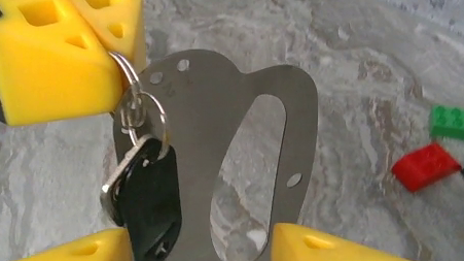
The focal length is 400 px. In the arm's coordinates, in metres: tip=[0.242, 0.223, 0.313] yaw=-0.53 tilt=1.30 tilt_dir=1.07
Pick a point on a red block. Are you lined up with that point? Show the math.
Red block: at (425, 165)
Spot straight below the gripper: below the image
Offset right in the image ≈ 0.205 m
Offset up in the image ≈ 0.213 m
Image right, in the arm's axes = (cos(yaw), sin(yaw)) = (cos(-0.53), sin(-0.53)) = (0.863, -0.506)
Image up, in the arm's axes = (-sin(yaw), cos(yaw)) = (0.506, 0.863)
Move = offset right × image right + offset up × image up = 0.205 × (0.863, -0.506) + 0.213 × (0.506, 0.863) = (0.285, 0.080) m
Goal = tip + move = (0.242, 0.223) + (0.285, 0.080) = (0.527, 0.303) m
Length of the move = √(0.285² + 0.080²) = 0.296 m
Lined up (within 0.02 m)? 0.296 ≥ 0.02, so no
